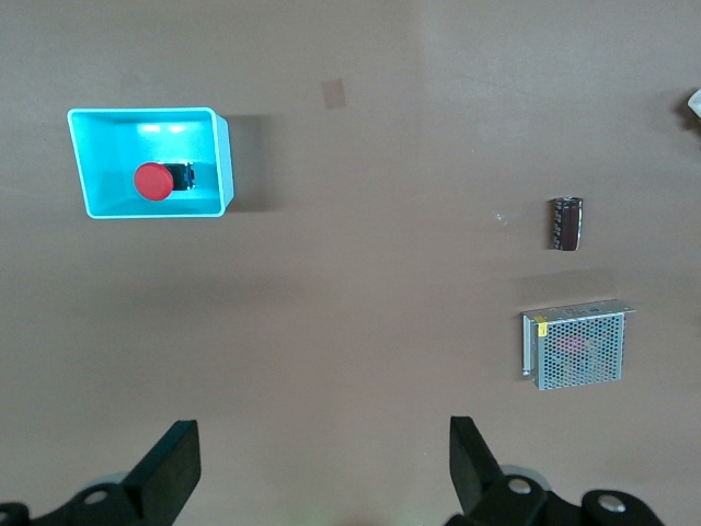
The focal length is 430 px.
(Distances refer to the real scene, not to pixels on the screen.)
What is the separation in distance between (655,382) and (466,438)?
0.621m

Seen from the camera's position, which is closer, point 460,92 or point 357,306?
point 460,92

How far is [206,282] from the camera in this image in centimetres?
53.8

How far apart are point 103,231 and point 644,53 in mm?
660

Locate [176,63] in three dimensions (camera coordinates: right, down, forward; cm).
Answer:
(-19.4, -22.4, 46.1)

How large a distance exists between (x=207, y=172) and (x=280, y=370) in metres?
0.275

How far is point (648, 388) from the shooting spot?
0.600 metres

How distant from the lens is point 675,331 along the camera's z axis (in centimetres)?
57.4

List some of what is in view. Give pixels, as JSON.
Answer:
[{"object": "cyan bin", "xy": [217, 164]}]

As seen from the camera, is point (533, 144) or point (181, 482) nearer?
point (181, 482)

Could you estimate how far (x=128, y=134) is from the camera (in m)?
0.480

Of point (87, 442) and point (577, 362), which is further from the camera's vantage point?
point (87, 442)

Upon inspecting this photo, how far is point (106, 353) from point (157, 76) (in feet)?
1.179

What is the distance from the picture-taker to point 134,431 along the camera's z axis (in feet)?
1.975

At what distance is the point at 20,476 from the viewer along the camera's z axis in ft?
2.034

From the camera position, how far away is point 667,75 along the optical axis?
476 mm

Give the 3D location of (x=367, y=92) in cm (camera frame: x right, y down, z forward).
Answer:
(1.5, -19.6, 47.4)

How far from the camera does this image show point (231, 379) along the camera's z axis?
58.0 centimetres
